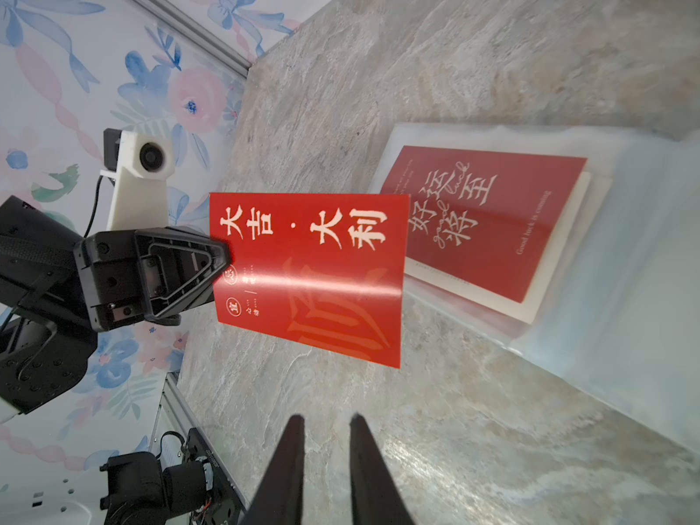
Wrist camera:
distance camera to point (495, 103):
0.268m
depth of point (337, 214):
0.167m
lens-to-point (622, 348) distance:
0.171m
